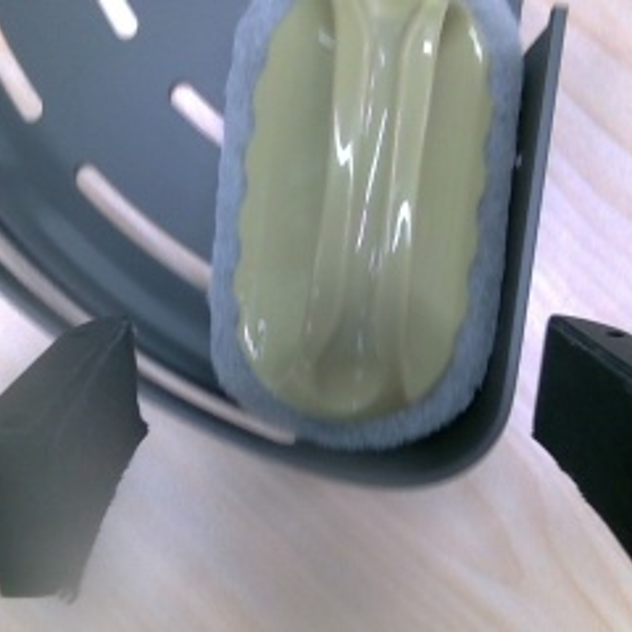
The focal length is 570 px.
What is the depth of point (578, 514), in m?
0.18
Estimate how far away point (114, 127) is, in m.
0.18
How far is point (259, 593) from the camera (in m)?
0.19
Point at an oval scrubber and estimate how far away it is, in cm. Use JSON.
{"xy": [375, 88], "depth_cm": 13.8}
